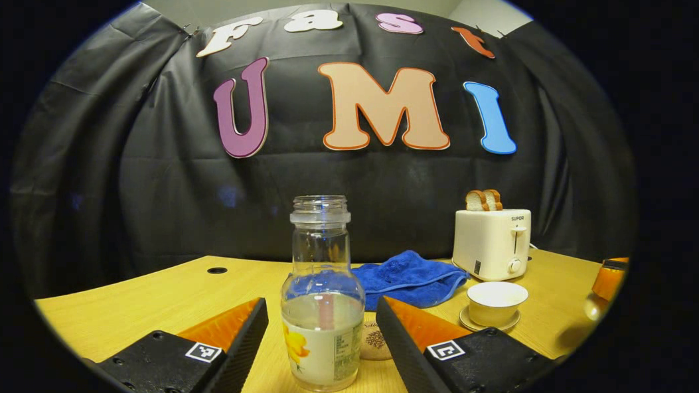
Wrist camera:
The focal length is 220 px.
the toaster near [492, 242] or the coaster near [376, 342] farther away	the toaster
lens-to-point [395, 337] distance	9.6 cm
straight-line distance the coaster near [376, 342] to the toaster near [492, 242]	28.6 cm
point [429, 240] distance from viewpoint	52.7 cm
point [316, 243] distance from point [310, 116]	47.9 cm
